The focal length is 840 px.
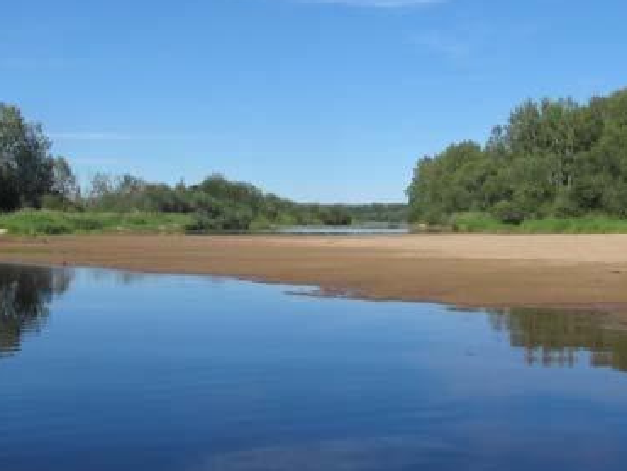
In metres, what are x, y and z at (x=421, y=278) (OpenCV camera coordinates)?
(3.84, 1.52, 29.78)

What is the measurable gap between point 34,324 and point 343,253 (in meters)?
30.3

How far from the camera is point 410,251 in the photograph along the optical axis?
49.1 metres

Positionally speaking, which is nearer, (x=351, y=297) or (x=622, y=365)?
(x=622, y=365)

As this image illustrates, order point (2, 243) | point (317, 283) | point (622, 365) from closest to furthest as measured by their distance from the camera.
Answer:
point (622, 365) < point (317, 283) < point (2, 243)

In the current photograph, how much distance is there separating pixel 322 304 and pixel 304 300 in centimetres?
118

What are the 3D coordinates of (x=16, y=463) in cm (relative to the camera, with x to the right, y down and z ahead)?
(-304, 232, 887)

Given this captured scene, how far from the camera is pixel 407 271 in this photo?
33.0 metres

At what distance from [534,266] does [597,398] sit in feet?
73.8

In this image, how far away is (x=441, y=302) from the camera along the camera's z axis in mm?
23140

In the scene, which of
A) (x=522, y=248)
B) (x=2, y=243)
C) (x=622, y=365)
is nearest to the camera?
(x=622, y=365)

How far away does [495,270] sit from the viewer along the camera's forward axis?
1265 inches

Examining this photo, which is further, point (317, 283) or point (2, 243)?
point (2, 243)

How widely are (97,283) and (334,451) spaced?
83.7 feet

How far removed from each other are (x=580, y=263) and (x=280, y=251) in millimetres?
23468

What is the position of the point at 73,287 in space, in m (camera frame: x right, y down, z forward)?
(-8.93, 1.90, 31.74)

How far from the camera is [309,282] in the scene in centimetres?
3072

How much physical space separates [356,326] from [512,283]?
9.39 m

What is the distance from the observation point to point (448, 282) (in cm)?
2824

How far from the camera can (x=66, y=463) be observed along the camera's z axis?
8831 millimetres

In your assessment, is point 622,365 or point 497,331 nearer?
point 622,365

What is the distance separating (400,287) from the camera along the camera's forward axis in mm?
27228

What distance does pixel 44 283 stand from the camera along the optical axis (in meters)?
33.2
